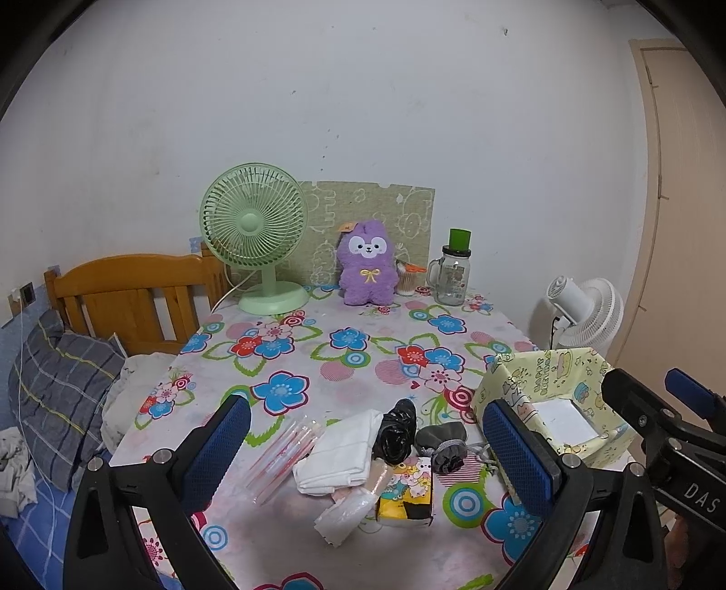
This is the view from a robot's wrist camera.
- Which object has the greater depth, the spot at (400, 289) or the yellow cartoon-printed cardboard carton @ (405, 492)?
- The spot at (400, 289), I'd say.
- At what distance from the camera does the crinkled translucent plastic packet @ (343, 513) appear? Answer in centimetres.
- Roughly 20.2 centimetres from the viewpoint.
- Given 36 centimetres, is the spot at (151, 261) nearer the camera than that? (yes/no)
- No
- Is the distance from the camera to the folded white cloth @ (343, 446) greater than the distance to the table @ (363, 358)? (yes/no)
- No
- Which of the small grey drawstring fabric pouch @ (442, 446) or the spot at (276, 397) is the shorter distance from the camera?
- Pretty sure it's the small grey drawstring fabric pouch @ (442, 446).
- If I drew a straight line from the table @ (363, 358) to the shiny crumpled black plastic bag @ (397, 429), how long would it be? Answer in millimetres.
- Just about 228 millimetres.
